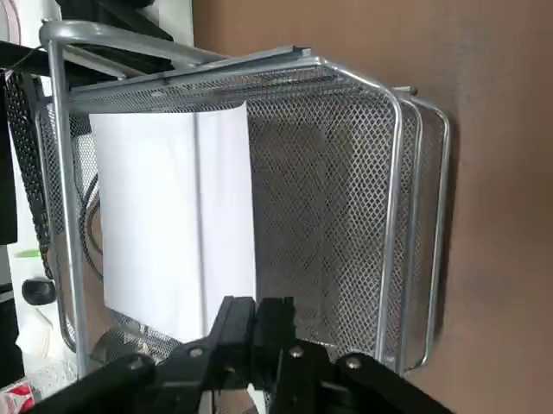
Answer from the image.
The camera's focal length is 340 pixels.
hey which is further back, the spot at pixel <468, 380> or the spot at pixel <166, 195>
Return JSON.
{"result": "spot at pixel <468, 380>"}
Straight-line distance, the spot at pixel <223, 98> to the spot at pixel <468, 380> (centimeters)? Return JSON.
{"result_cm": 36.1}
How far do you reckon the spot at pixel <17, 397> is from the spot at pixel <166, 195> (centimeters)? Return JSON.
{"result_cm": 64.6}
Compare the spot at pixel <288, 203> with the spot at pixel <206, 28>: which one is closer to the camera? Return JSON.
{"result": "spot at pixel <288, 203>"}
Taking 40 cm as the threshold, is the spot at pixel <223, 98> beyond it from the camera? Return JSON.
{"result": false}
